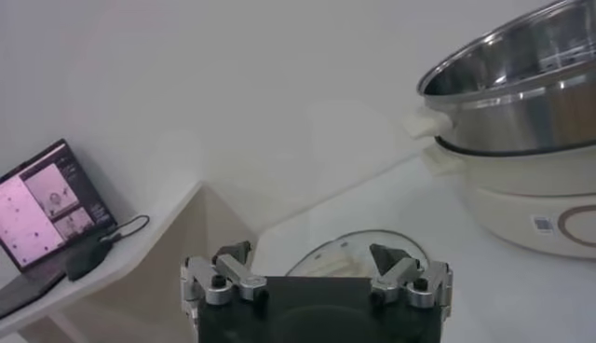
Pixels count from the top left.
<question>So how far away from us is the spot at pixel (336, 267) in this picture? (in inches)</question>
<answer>20.9 in</answer>
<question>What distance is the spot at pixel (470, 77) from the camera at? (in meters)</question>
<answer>0.466 m</answer>
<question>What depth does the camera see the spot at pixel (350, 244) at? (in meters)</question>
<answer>0.573 m</answer>
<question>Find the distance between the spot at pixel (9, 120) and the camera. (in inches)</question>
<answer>29.5 in</answer>
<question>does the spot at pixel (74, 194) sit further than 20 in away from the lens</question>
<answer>yes</answer>
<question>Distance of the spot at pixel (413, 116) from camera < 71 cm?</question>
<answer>yes</answer>
